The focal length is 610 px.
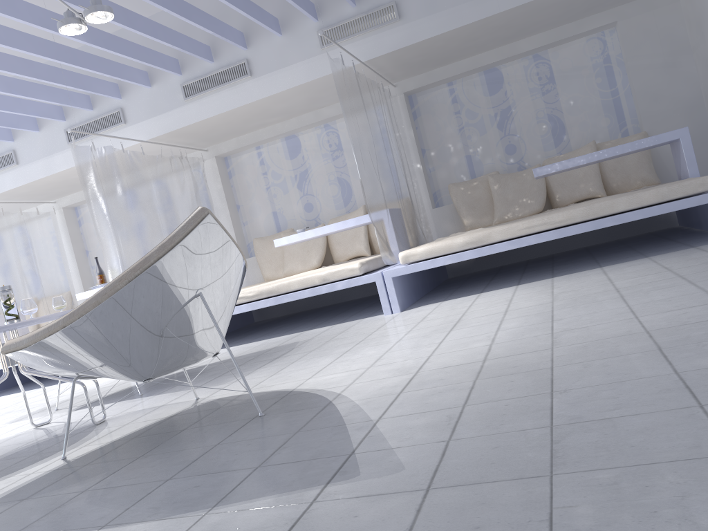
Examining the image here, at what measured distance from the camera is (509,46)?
5703 millimetres

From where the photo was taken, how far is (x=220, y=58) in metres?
5.53

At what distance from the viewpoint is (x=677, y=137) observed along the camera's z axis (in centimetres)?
427

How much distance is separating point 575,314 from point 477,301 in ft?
4.03

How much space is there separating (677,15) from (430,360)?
15.0ft

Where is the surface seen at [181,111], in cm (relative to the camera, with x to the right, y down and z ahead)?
(-161, -143, 571)

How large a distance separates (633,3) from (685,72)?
754mm

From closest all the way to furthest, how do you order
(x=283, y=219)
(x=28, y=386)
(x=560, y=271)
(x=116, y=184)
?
(x=560, y=271)
(x=116, y=184)
(x=28, y=386)
(x=283, y=219)

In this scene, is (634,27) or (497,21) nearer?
(497,21)

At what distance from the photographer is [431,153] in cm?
622

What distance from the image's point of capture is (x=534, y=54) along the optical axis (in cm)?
583

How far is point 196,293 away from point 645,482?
1608 mm

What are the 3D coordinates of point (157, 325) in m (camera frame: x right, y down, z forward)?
(-0.67, 0.21, 2.11)

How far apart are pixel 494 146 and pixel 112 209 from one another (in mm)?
3586

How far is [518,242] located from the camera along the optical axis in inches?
153

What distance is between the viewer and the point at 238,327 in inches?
254

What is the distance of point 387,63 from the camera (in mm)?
5339

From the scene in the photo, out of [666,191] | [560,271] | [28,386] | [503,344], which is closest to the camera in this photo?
[503,344]

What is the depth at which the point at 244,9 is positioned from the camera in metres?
4.69

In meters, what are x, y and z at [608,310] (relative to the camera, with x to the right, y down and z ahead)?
(1.01, 0.18, 2.44)

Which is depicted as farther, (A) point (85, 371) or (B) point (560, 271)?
(B) point (560, 271)

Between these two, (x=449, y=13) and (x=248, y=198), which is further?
(x=248, y=198)

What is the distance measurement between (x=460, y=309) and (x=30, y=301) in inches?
87.2
